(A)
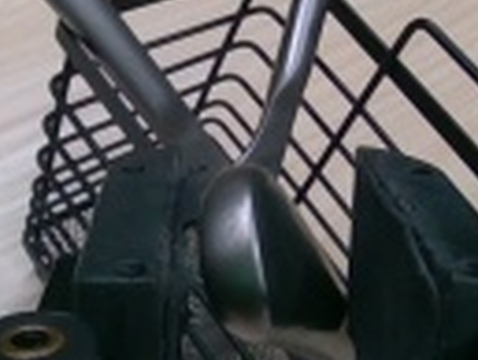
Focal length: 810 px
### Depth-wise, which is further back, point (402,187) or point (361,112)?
Point (361,112).

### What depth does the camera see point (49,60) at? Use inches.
13.8 inches.

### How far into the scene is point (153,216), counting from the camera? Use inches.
3.5 inches.

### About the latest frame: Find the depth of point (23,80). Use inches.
13.5 inches.

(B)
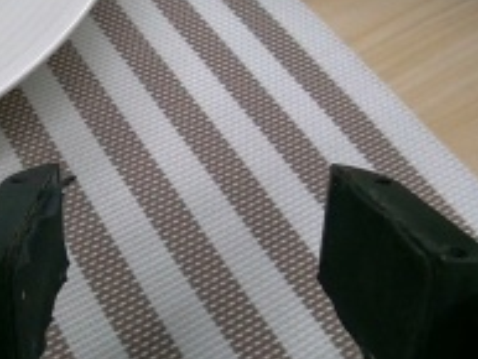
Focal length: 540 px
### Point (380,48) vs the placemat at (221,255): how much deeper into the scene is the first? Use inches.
2.1 inches.

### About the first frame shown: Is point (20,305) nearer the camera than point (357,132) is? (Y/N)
Y.

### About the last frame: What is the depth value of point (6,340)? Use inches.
2.6 inches.

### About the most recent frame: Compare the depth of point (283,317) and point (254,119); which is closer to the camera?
Point (283,317).

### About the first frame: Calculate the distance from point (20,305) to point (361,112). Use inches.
5.5 inches.

